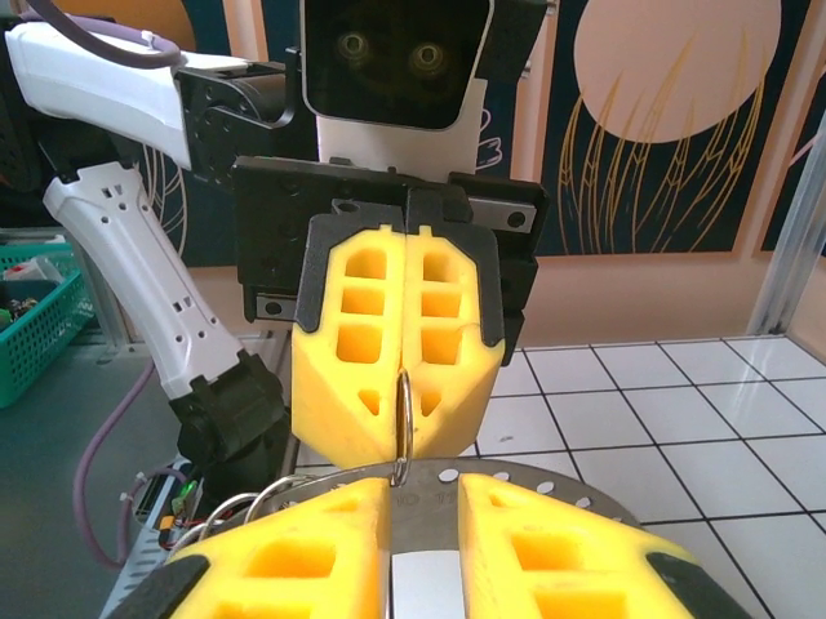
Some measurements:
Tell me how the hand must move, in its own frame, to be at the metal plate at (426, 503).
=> Right: 1 millimeter, then down: 8 millimeters, then forward: 7 millimeters
